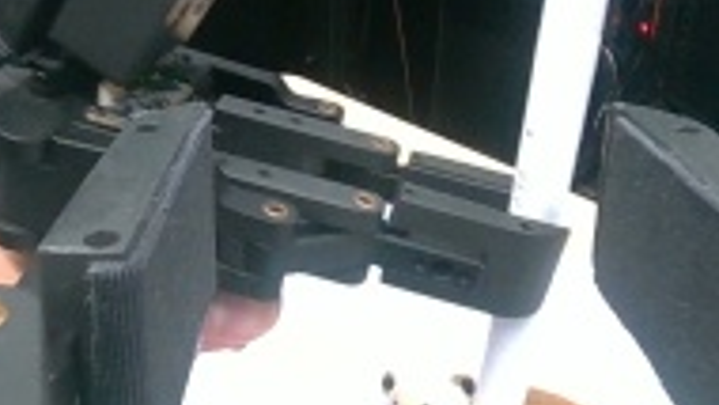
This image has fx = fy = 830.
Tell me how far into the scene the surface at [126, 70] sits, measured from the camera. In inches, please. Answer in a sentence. The surface at [126, 70] appears at a camera distance of 6.6 inches.
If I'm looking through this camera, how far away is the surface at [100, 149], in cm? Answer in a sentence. The range from the camera to the surface at [100, 149] is 16.6 centimetres.
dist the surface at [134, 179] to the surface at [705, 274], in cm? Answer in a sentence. The real-world distance between the surface at [134, 179] and the surface at [705, 274] is approximately 5.5 centimetres.
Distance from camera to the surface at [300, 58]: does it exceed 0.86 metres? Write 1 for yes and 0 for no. 1
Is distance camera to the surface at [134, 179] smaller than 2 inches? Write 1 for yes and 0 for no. 0
